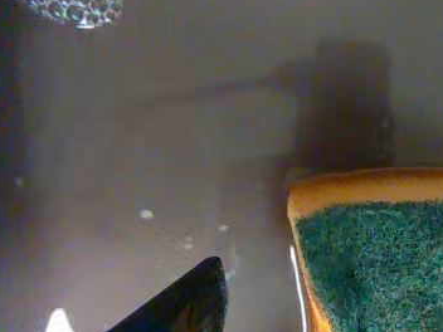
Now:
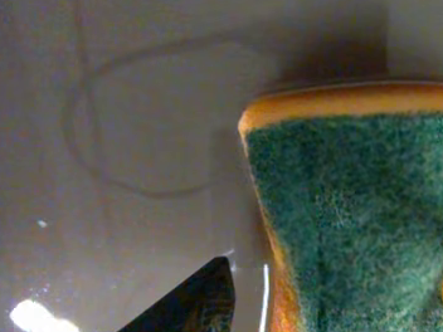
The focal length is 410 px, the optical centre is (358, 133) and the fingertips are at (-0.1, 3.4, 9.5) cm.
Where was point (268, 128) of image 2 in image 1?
[315, 217]
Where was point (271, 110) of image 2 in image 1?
[314, 195]
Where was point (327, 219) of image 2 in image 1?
[364, 292]
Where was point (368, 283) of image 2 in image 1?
out of view
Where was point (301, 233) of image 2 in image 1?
[345, 305]
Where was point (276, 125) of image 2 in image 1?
[321, 213]
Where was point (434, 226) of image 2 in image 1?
out of view
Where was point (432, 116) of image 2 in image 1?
out of view
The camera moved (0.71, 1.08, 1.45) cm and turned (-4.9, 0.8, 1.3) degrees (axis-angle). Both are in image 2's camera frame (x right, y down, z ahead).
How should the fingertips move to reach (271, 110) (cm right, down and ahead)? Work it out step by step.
Same point in image 1: (314, 195)
Lens distortion: small
Corrected for the turn = (314, 195) rotated by (4.9, -0.8, -1.3) degrees = (310, 161)
Disparity in y = 161 - 110 = 51 px
Pixels from centre = 161 - 133 = 28 px
Depth = (focal length * move down - pixels from centre * move ahead) / disparity = (410 * 1.08 - 28 * 1.45) / 51 = (442.8 - 40.6) / 51 = 402.2 / 51 = 7.9 cm
Right of the camera = (x - centre x) * depth / focal length = (271 - 358) * 7.9 / 410 = -1.7 cm
Down from the camera = (y - centre y) * depth / focal length = (110 - 133) * 7.9 / 410 = -0.4 cm
From the fingertips = (right, down, depth) - fingertips = (-1.7, -0.4, 7.9) - (-0.1, 3.4, 9.5) = (-1.6, -3.8, -1.6) cm
Between the fingers? no
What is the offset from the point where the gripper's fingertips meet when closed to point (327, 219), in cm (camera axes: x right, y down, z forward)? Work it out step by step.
Same point in image 1: (364, 292)
Lens distortion: small
Corrected for the turn = (364, 292) rotated by (4.9, -0.8, -1.3) degrees = (361, 253)
Disparity in x = 361 - 327 = 34 px
Pixels from centre = 361 - 358 = 3 px
Depth = (focal length * move right - pixels from centre * move ahead) / disparity = (410 * 0.71 - 3 * 1.45) / 34 = (291.1 - 4.35) / 34 = 286.75 / 34 = 8.4 cm
Right of the camera = (x - centre x) * depth / focal length = (327 - 358) * 8.4 / 410 = -0.6 cm
Down from the camera = (y - centre y) * depth / focal length = (219 - 133) * 8.4 / 410 = 1.8 cm
From the fingertips = (right, down, depth) - fingertips = (-0.6, 1.8, 8.4) - (-0.1, 3.4, 9.5) = (-0.5, -1.6, -1.1) cm
Between the fingers? no
